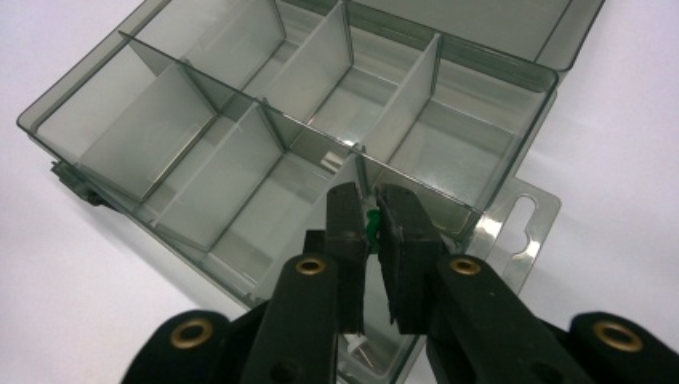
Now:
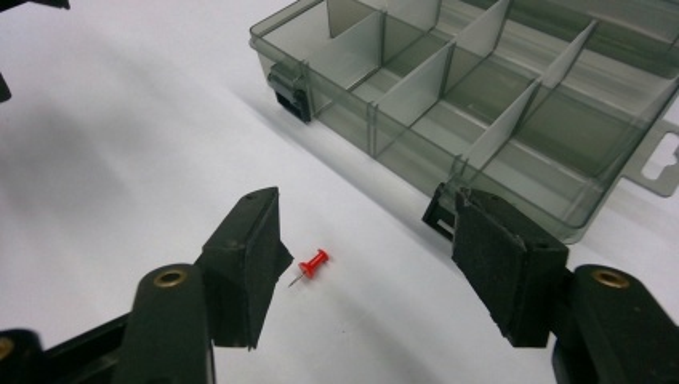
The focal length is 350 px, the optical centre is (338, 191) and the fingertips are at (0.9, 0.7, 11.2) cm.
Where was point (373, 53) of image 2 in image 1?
[200, 104]
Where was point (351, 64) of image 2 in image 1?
[164, 134]
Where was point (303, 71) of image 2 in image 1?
[81, 174]
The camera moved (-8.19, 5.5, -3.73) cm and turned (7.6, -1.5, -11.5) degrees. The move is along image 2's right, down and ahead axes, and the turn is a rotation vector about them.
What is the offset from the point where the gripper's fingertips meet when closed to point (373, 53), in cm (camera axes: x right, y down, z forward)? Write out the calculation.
In image 1: (200, 104)
Lens distortion: small
With the camera's turn undone = (200, 104) rotated by (-7.6, 1.5, 11.5) degrees = (229, 129)
Shift in x = 229 - 373 = -144 px
Pixels from centre = 229 - 338 = -109 px
Depth = (focal length * move right - pixels from centre * move ahead) / shift = (350 * (-8.19) - (-109) * (-3.73)) / (-144) = (-2866.5 - 406.57) / (-144) = -3273.07 / (-144) = 22.7 cm
Right of the camera = (x - centre x) * depth / focal length = (373 - 338) * 22.7 / 350 = 2.3 cm
Down from the camera = (y - centre y) * depth / focal length = (53 - 191) * 22.7 / 350 = -9.0 cm
From the fingertips = (right, down, depth) - fingertips = (2.3, -9.0, 22.7) - (0.9, 0.7, 11.2) = (1.4, -9.7, 11.5) cm
Would closing now pinch that exact spot? no
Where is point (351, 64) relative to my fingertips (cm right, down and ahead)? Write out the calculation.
In image 1: (164, 134)
Lens distortion: small
With the camera's turn undone = (164, 134) rotated by (-7.6, 1.5, 11.5) degrees = (188, 150)
Shift in x = 188 - 351 = -163 px
Pixels from centre = 188 - 338 = -150 px
Depth = (focal length * move right - pixels from centre * move ahead) / shift = (350 * (-8.19) - (-150) * (-3.73)) / (-163) = (-2866.5 - 559.5) / (-163) = -3426 / (-163) = 21.0 cm
Right of the camera = (x - centre x) * depth / focal length = (351 - 338) * 21.0 / 350 = 0.8 cm
Down from the camera = (y - centre y) * depth / focal length = (64 - 191) * 21.0 / 350 = -7.6 cm
From the fingertips = (right, down, depth) - fingertips = (0.8, -7.6, 21.0) - (0.9, 0.7, 11.2) = (-0.1, -8.3, 9.8) cm
Would closing now pinch that exact spot? no
